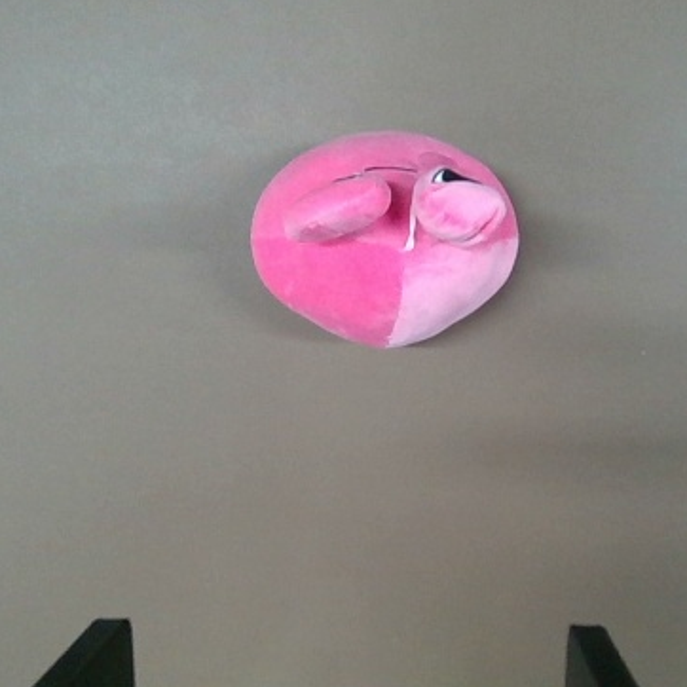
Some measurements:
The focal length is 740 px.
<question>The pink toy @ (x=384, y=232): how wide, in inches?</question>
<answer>Somewhere near 6.7 inches.</answer>
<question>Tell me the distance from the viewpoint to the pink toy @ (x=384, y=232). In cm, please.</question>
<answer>The pink toy @ (x=384, y=232) sits about 44.5 centimetres away.</answer>
